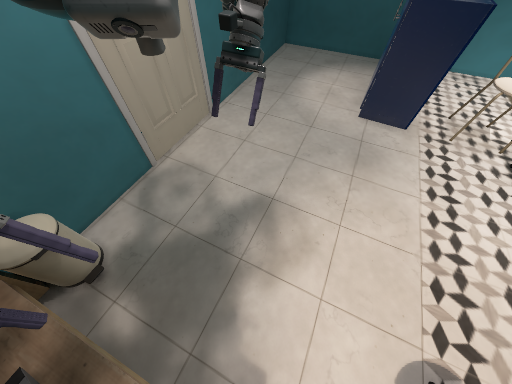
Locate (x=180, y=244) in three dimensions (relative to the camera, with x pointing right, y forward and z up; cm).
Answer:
(-46.1, 121.3, -32.1)

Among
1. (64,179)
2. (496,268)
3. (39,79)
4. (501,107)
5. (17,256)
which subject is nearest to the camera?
(17,256)

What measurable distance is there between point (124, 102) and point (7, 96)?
48.7cm

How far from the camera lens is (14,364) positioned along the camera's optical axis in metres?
0.691

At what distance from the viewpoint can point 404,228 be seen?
4.256ft

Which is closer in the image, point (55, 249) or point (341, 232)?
point (55, 249)

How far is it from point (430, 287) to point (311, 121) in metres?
1.580

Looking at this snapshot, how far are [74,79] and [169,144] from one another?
2.484ft

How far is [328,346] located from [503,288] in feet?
3.436

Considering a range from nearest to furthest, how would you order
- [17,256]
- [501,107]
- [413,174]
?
1. [17,256]
2. [413,174]
3. [501,107]

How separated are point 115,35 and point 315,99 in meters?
2.285

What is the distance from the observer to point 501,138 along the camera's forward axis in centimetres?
187.2

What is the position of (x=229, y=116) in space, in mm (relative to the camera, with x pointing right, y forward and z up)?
(-271, 2028, 771)

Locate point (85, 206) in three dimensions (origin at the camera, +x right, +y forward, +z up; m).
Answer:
(-1.044, 1.216, -0.089)

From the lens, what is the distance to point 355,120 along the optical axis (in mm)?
2015

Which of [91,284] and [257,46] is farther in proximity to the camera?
[91,284]

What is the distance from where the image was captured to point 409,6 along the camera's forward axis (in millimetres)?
1376

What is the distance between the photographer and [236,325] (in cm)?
97.1

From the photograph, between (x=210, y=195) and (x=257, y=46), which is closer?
(x=257, y=46)

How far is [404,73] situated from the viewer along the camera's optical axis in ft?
5.375

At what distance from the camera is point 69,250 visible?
25.2 centimetres

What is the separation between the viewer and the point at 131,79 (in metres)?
1.209

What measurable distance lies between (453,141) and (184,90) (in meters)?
2.451
